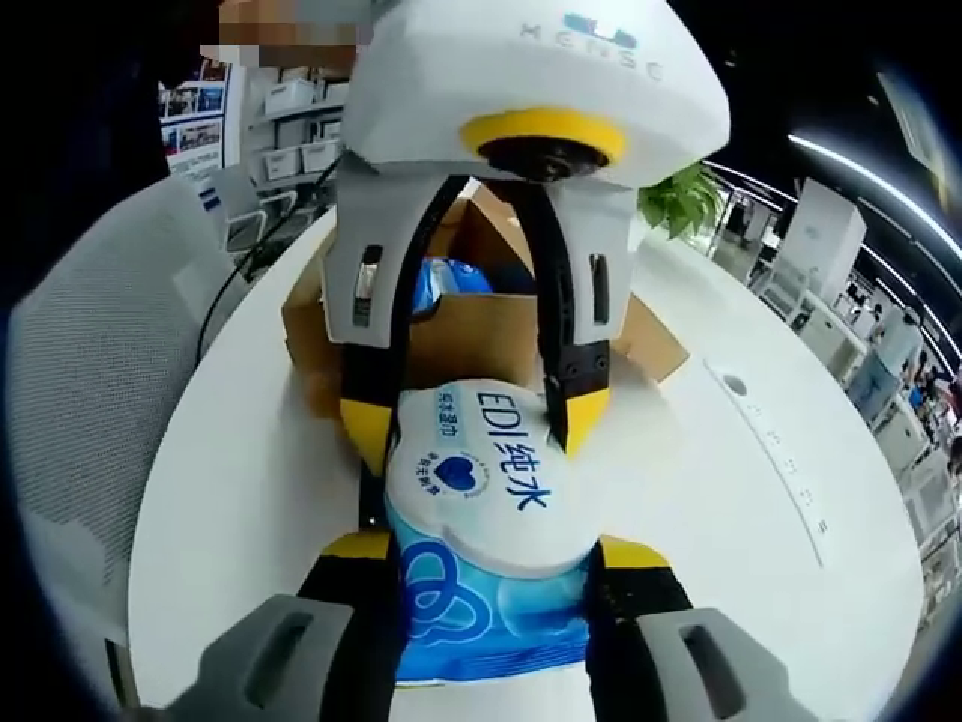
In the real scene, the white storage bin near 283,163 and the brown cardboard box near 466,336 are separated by 2571mm, point to point.
